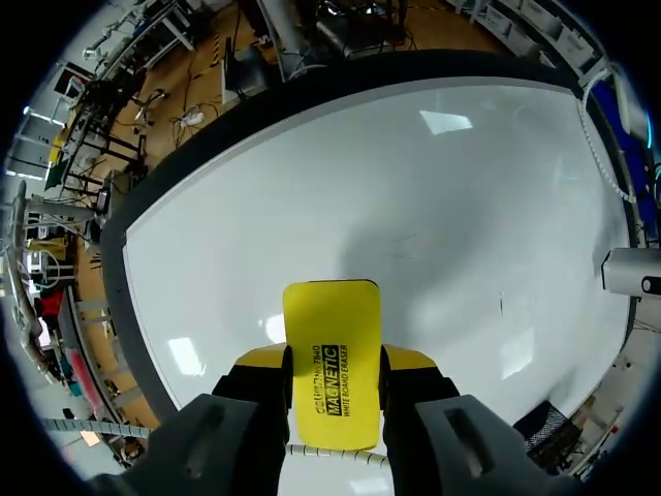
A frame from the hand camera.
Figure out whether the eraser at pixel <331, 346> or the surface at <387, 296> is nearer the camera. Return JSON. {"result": "eraser at pixel <331, 346>"}
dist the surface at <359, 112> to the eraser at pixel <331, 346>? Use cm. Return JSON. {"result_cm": 19.8}
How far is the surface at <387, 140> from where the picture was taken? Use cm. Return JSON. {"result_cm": 17.3}
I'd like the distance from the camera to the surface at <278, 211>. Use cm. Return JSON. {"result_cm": 18.5}
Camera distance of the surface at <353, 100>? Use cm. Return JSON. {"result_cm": 17.7}
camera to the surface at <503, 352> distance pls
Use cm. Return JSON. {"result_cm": 15.3}
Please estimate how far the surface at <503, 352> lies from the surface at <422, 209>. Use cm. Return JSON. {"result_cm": 16.8}
